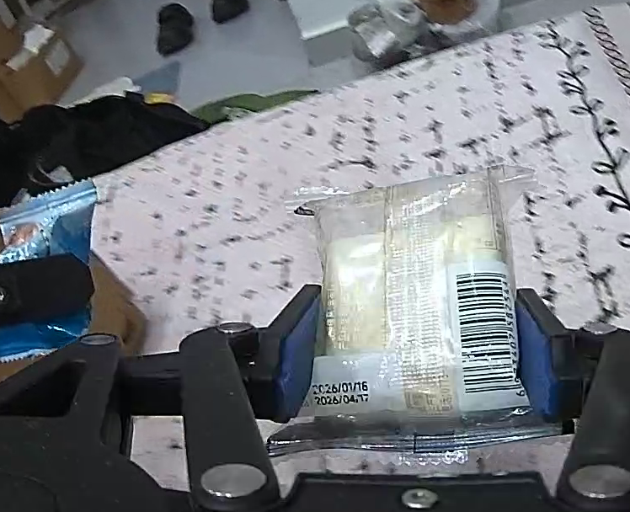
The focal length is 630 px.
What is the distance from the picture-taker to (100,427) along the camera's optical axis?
74 millimetres

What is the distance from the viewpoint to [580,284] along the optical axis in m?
0.257

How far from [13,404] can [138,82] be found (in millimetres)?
1843

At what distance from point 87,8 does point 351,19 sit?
1.903 m

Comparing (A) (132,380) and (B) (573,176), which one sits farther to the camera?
(B) (573,176)

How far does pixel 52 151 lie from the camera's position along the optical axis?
3.843ft

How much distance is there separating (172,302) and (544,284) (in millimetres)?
215

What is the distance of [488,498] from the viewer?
0.058 metres

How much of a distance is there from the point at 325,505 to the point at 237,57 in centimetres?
166.6

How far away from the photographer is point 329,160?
371mm

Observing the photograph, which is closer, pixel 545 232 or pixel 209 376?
pixel 209 376

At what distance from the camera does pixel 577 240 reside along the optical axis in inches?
10.55

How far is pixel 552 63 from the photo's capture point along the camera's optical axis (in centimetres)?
34.0

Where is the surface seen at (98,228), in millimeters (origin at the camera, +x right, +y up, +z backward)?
(-164, 16, -459)

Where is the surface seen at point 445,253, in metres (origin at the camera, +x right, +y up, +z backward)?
(0.028, 0.000, -0.136)

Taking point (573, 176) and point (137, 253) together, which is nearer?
point (573, 176)

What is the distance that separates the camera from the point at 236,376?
8.6 cm

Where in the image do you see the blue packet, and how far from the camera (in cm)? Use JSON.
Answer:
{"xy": [45, 226], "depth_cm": 20.2}
